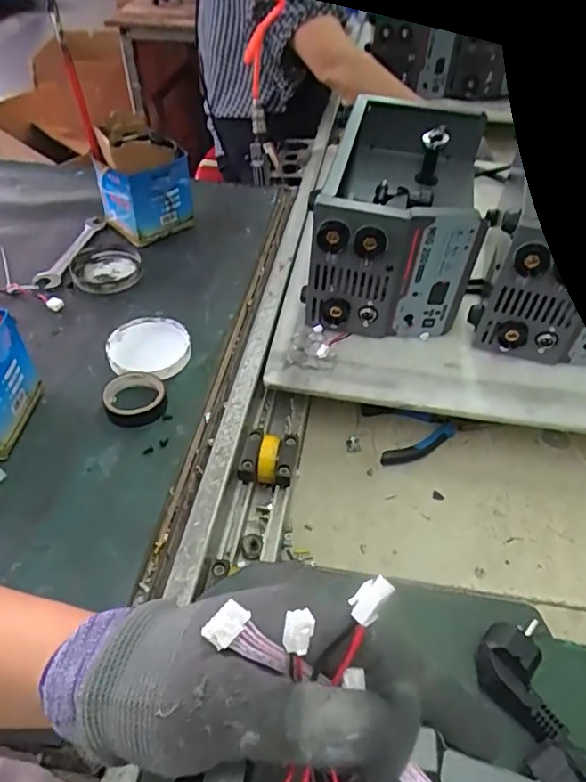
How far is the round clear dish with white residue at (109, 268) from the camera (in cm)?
69.6
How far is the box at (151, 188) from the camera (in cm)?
72.8
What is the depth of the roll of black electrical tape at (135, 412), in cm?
53.8
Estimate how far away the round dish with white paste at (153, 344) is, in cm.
59.3
